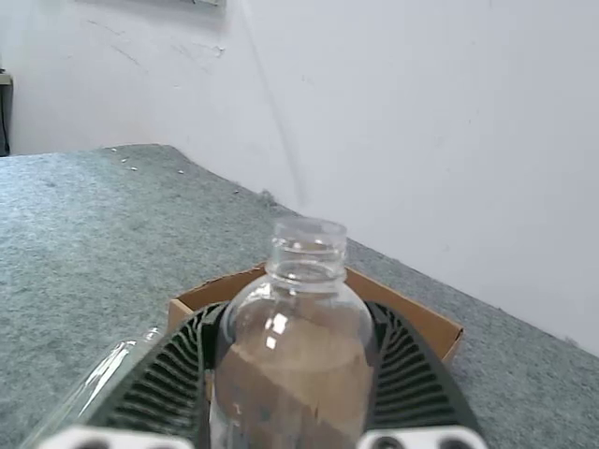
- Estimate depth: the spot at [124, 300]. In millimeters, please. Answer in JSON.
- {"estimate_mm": 360}
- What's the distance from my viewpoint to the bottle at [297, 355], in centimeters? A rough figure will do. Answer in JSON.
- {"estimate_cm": 10}
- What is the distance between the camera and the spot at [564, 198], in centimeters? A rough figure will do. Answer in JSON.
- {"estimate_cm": 41}
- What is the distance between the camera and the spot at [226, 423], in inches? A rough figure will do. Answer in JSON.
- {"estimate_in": 4}
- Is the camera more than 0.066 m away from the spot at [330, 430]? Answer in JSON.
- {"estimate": true}
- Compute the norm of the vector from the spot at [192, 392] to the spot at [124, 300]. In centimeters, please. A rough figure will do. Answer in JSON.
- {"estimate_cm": 30}
